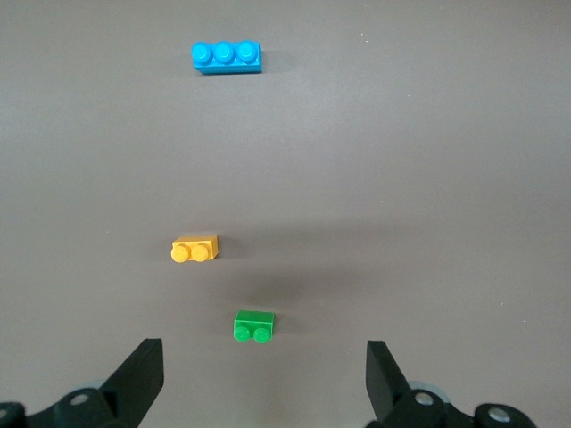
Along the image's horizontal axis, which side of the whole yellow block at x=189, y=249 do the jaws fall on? right
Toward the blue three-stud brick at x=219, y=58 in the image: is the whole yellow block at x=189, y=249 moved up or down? up
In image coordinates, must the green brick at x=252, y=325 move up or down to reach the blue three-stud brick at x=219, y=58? up
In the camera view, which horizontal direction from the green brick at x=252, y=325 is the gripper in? right
